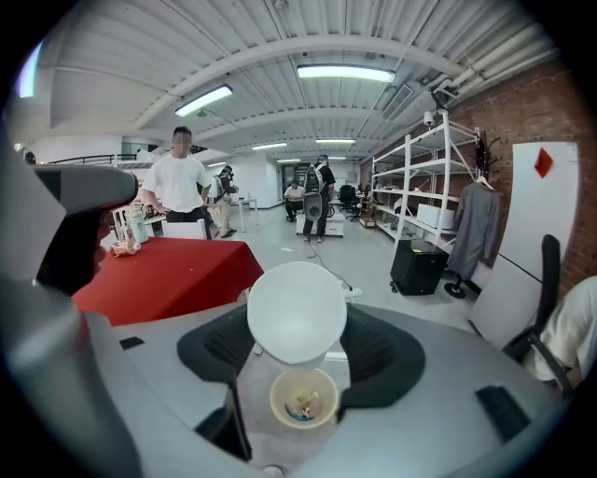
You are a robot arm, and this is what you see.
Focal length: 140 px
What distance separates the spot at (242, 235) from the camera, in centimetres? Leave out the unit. 308.0
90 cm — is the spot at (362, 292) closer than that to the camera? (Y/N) N
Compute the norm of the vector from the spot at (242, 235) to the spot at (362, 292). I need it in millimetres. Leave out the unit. 2693
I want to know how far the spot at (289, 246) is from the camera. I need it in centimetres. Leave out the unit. 245.0
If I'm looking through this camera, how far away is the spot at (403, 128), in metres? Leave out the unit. 2.616
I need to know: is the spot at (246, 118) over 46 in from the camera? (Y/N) Y
